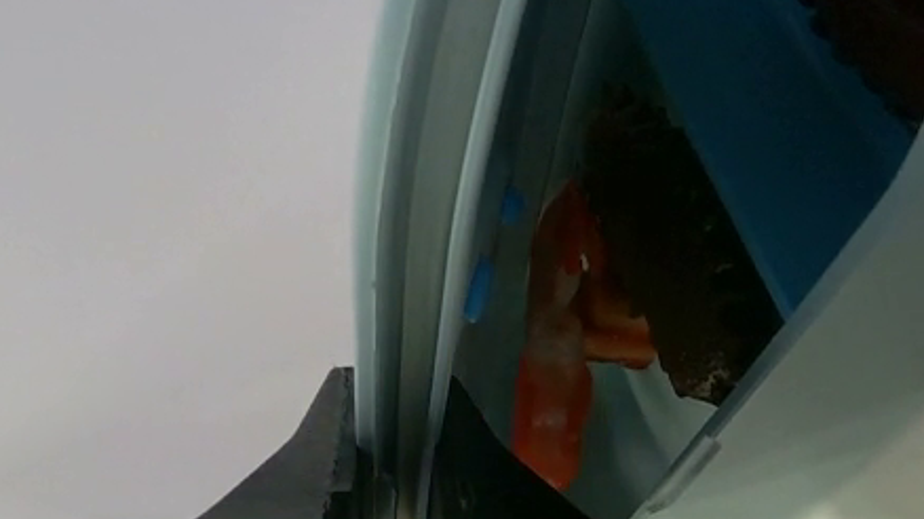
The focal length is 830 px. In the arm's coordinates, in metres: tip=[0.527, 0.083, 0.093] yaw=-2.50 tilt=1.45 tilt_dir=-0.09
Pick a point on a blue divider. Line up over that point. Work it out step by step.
Blue divider: pixel (802, 148)
Going straight down, the gripper lands at: (668, 378)
Gap right in the picture ≈ 0.028 m
Gap up in the picture ≈ 0.043 m
Picture right, in the arm's axes = (cos(yaw), sin(yaw)) = (cos(-2.50), sin(-2.50)) = (-0.801, -0.598)
Picture up, in the arm's axes = (-sin(yaw), cos(yaw)) = (0.598, -0.801)
Move = gap right × picture right + gap up × picture up = 0.028 × (-0.801, -0.598) + 0.043 × (0.598, -0.801) = (0.003, -0.051) m
New position = tip + move = (0.527, 0.083) + (0.003, -0.051) = (0.530, 0.032) m
Length of the move = √(0.003² + (-0.051)²) = 0.051 m
Lined up before the move (within 0.02 m)? 0.051 ≥ 0.02, so no
